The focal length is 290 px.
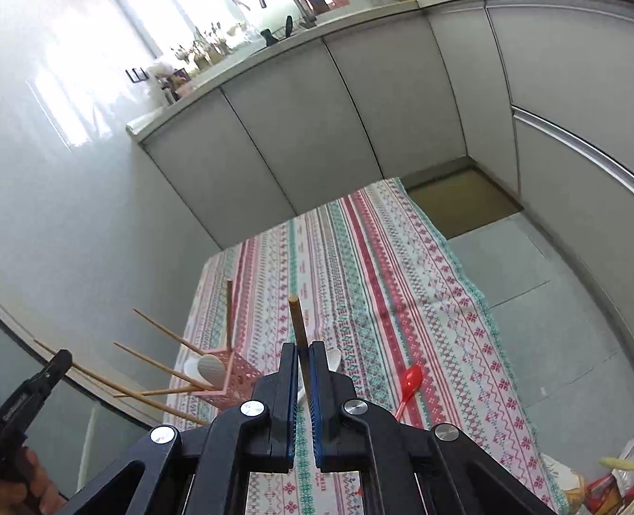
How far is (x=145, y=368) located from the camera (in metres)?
0.671

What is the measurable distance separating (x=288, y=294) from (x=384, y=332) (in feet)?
0.763

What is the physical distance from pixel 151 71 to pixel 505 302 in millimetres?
1856

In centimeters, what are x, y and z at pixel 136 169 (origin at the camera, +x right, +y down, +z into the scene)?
(-67.3, -34.3, 91.4)

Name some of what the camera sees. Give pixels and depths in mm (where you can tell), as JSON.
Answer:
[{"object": "wooden chopstick", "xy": [298, 322]}, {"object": "red spoon", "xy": [410, 384], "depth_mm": 351}, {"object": "white spoon", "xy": [334, 358]}, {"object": "pink holder", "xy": [232, 377], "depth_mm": 371}, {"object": "patterned tablecloth", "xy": [379, 275], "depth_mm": 526}]

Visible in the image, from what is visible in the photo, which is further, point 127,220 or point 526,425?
point 127,220

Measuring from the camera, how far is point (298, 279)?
0.616 m

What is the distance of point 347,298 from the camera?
522 mm

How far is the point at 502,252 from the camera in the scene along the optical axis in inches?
31.60

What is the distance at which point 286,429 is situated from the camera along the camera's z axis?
0.231ft

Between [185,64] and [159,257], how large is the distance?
3.805ft

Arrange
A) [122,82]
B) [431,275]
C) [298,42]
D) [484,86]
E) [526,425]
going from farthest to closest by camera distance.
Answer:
[122,82] > [298,42] > [484,86] > [431,275] > [526,425]

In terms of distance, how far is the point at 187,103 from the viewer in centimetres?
89.9

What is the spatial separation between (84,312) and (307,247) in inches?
23.26

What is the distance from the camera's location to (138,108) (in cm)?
101.0

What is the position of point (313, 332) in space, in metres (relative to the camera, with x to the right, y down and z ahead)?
(-0.005, 0.128, 0.490)

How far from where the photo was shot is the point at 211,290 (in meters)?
0.728

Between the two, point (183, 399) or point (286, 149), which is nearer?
point (183, 399)
